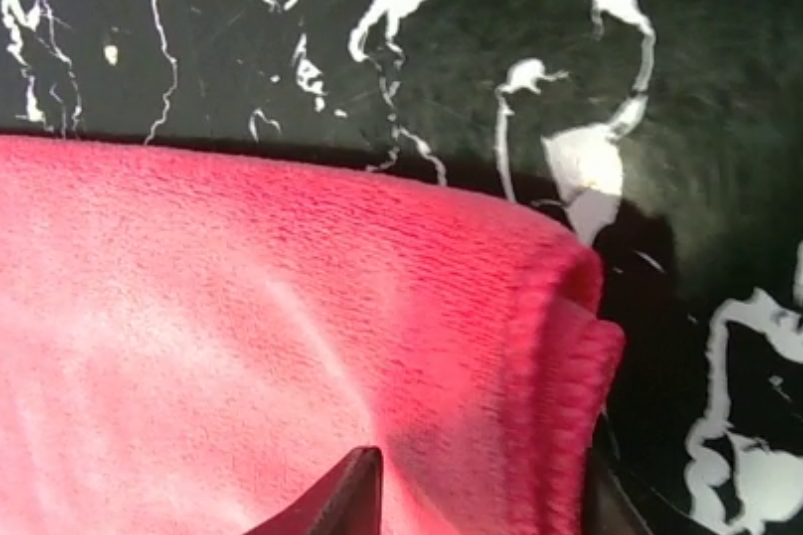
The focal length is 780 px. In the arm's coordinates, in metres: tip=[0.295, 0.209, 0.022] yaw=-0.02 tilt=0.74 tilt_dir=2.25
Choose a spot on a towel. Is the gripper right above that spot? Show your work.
Towel: at (116, 349)
Spot straight below the gripper: (479, 469)
Gap right in the picture ≈ -0.097 m
Gap up in the picture ≈ 0.011 m
Picture right, in the arm's axes = (cos(yaw), sin(yaw)) = (cos(-0.02), sin(-0.02)) = (1.000, -0.020)
Picture up, in the arm's axes = (-sin(yaw), cos(yaw)) = (0.020, 1.000)
Move = gap right × picture right + gap up × picture up = -0.097 × (1.000, -0.020) + 0.011 × (0.020, 1.000) = (-0.097, 0.013) m
Target = tip + move = (0.295, 0.209) + (-0.097, 0.013) = (0.198, 0.222) m
Length of the move = √((-0.097)² + 0.013²) = 0.098 m
Lined up (within 0.02 m)? 0.098 ≥ 0.02, so no
